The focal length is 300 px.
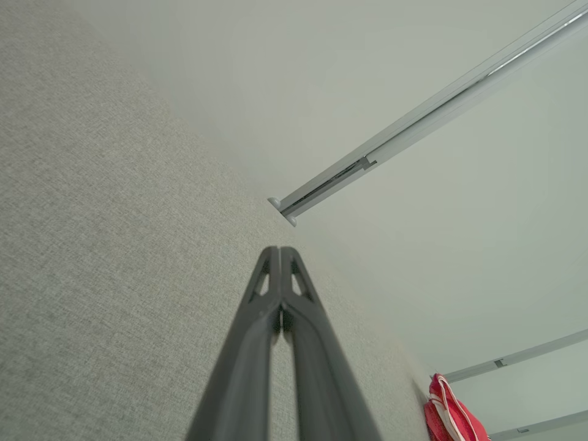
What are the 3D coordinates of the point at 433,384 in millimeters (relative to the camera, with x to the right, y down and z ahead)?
(249, 293, 520)

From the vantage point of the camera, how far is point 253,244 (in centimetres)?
34.2

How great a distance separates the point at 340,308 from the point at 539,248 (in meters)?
0.77

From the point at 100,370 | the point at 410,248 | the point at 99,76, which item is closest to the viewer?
the point at 100,370

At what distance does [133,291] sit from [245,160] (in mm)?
610

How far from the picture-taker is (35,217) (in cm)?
16.7

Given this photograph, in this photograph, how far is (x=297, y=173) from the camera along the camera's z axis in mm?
783

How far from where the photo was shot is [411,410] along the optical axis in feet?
1.50

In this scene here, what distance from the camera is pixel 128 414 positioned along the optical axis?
152mm

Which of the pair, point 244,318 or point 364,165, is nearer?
point 244,318

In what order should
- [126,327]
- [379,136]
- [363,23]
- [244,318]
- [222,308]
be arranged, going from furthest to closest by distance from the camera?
[379,136] > [363,23] > [222,308] > [126,327] > [244,318]

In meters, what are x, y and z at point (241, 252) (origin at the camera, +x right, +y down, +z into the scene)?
(-0.056, 0.034, 0.310)

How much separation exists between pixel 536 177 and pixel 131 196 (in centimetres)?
90.4

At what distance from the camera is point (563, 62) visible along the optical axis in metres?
0.62

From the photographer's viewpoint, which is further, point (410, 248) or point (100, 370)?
point (410, 248)

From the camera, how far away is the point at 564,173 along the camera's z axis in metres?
0.74

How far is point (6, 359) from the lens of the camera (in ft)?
0.41

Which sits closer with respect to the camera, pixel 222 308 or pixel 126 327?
pixel 126 327

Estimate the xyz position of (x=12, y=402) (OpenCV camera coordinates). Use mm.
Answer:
(-125, 80, 119)

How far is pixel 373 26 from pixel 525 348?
1.24m

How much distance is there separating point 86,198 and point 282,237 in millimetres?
256

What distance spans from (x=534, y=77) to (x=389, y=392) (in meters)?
0.70

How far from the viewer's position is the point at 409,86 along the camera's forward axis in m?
0.66
